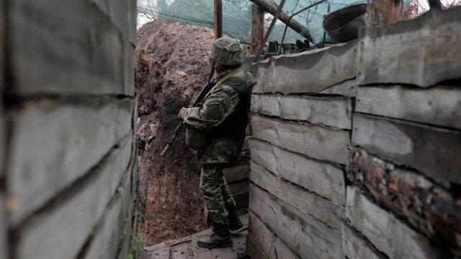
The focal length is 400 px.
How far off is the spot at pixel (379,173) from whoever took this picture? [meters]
1.63 m.
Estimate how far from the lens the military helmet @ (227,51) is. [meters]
3.16 m.
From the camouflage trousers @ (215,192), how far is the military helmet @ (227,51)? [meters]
1.16 m.
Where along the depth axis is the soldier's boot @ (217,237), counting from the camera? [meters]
3.33 m.
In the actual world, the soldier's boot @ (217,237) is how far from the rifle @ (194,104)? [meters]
1.14 m.
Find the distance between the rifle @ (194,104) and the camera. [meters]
3.35 m.
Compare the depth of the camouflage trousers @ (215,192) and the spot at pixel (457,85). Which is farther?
The camouflage trousers @ (215,192).
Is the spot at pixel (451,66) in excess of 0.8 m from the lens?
Yes.
